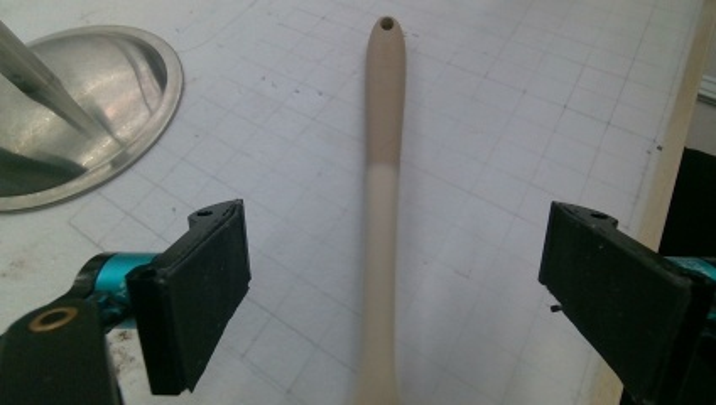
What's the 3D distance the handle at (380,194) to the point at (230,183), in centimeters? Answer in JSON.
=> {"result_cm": 7.9}
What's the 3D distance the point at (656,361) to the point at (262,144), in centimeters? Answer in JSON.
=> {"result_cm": 18.5}
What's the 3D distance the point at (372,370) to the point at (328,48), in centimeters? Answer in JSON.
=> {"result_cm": 19.4}
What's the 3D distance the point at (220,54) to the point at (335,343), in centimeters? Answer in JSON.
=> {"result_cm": 19.8}
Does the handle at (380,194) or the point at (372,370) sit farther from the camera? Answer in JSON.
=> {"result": "handle at (380,194)"}
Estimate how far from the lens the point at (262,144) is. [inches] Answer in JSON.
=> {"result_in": 8.0}
